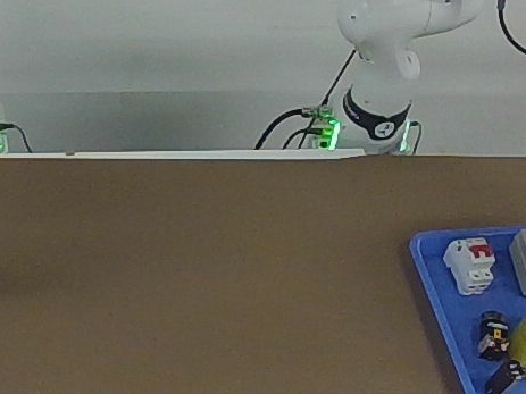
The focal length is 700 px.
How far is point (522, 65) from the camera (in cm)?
186.7
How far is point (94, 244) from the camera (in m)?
1.13
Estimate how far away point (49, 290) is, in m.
1.07
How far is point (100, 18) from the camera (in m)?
1.70
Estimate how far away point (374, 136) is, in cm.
132.0
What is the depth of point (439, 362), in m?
1.00
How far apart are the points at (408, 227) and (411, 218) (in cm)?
2.2
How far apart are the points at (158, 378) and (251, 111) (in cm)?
118.6
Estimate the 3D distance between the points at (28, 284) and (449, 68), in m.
1.37
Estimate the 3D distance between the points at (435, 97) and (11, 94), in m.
1.17
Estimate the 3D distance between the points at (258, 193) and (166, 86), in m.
0.79
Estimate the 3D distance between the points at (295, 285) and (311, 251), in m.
0.08
